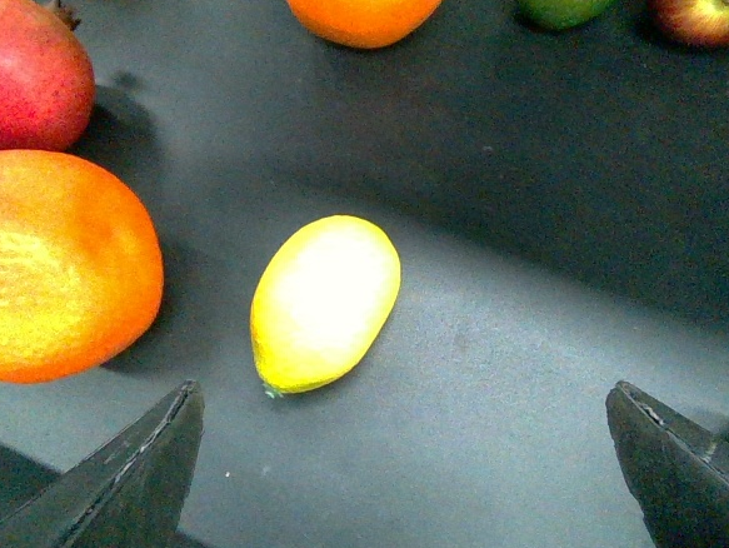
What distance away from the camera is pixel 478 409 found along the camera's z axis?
0.227m

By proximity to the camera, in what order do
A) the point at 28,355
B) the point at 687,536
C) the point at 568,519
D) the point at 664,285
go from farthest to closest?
the point at 664,285 > the point at 568,519 > the point at 28,355 > the point at 687,536

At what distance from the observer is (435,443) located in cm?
22.2

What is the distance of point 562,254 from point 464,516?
0.439ft

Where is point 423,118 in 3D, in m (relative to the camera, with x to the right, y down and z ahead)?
(0.033, -0.087, 0.282)

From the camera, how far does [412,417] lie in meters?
0.226

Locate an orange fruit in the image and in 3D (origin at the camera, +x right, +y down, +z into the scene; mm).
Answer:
(48, 263), at (-112, -4, 174)

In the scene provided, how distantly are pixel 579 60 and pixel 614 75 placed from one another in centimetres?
2.2

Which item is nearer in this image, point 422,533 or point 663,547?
point 663,547

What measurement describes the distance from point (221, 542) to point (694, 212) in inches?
11.04

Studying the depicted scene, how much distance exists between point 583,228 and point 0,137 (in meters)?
0.289

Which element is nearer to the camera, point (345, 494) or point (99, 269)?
point (99, 269)

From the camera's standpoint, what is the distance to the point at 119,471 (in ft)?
0.231

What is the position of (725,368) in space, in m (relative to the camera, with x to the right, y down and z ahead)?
(0.168, 0.044, 0.230)

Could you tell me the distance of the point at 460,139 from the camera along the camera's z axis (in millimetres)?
277

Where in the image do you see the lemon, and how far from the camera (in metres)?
(324, 304), 0.200 metres

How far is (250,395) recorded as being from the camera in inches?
9.12

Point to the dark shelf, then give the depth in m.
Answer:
[523, 358], 0.234 m

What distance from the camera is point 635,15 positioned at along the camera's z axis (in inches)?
11.93

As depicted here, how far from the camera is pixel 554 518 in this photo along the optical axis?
0.689 feet
